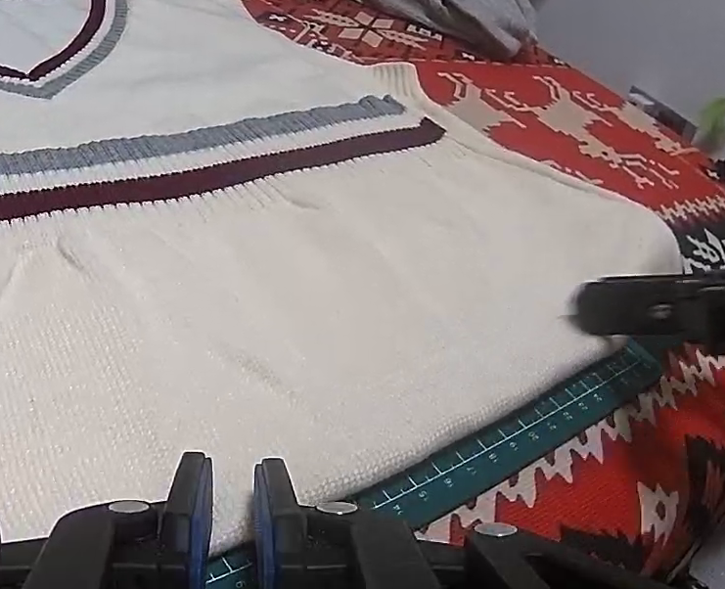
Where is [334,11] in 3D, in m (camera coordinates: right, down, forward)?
(-0.018, -0.233, 0.571)

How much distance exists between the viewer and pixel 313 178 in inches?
11.59

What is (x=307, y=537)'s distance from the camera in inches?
4.28

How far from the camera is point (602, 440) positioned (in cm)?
23.9

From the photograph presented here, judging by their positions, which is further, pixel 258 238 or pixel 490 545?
pixel 258 238

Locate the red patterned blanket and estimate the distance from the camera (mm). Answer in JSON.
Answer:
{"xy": [716, 428], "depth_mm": 265}

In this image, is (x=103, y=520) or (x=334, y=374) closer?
(x=103, y=520)

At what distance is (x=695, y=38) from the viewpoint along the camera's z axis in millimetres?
1295

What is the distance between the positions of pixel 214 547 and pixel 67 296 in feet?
0.303

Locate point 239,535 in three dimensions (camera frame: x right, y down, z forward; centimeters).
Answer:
(-2.7, 5.5, 15.8)

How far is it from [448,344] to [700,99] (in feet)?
4.366

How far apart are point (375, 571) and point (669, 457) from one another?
0.191m

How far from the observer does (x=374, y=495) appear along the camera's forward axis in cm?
18.9

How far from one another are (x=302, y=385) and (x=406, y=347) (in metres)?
0.042

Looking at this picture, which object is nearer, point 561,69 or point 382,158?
point 382,158

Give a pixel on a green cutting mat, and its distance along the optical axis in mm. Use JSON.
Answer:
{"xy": [512, 438], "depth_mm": 224}

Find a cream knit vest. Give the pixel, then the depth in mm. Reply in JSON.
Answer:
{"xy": [40, 311], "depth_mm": 195}

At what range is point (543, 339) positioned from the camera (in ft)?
0.850

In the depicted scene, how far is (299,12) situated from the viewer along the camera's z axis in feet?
1.780

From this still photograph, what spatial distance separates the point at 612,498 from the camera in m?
0.219
